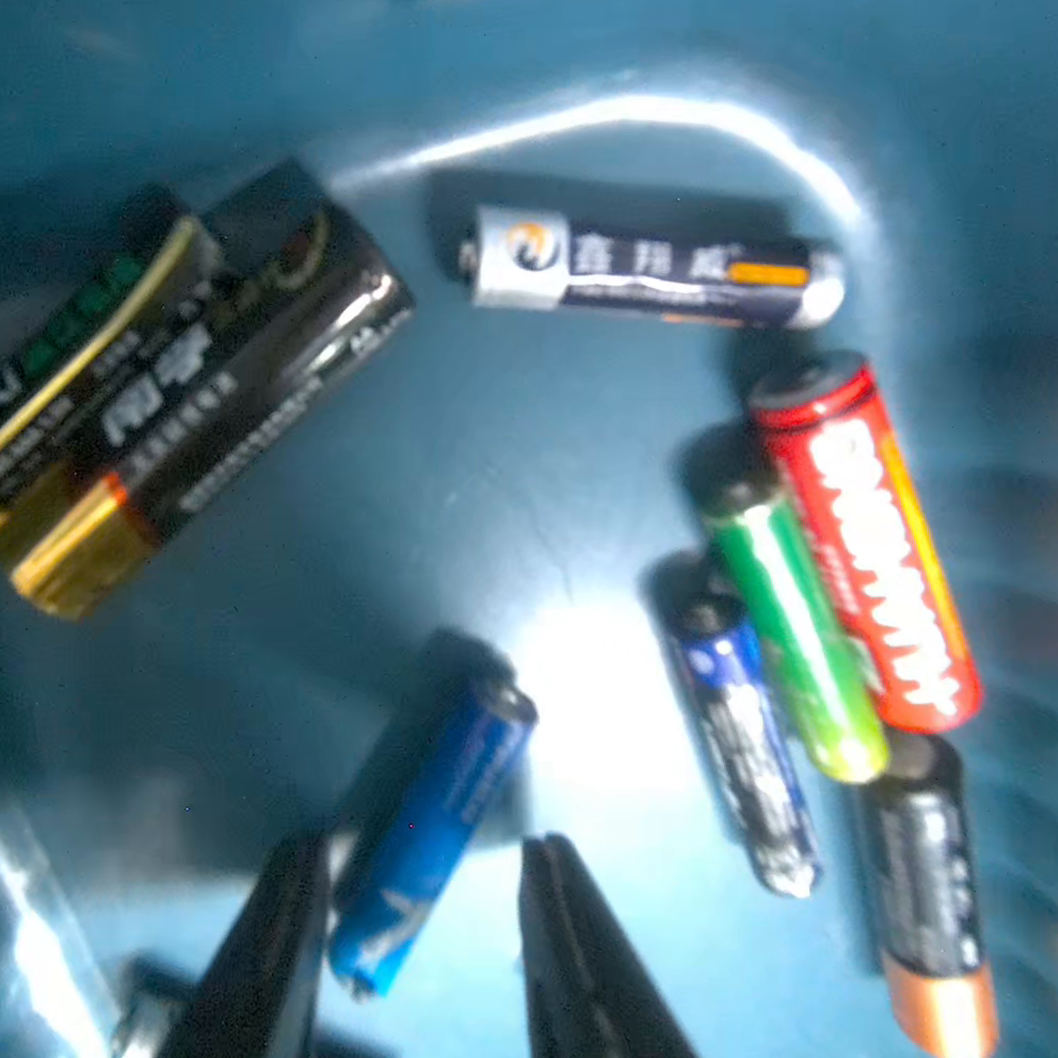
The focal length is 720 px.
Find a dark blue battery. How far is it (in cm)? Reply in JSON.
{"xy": [740, 744], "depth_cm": 9.6}
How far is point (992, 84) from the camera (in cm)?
6.5
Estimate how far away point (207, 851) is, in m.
0.096
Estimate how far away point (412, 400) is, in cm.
8.7
